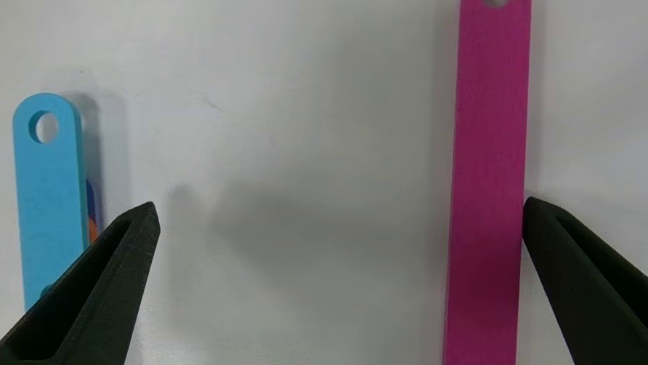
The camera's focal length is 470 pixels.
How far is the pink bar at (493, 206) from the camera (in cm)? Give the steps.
Real size: about 1.7 cm
Endpoints: (452, 205), (521, 208)
Size in pixels = sqrt((521 - 452)^2 + (208 - 205)^2) = 69 px
Depth = focal length * real size / size in pixels = 470 * 1.7 / 69 = 11.6 cm
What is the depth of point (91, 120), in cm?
14.7
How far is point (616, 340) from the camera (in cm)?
8.6
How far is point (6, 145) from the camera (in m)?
0.15
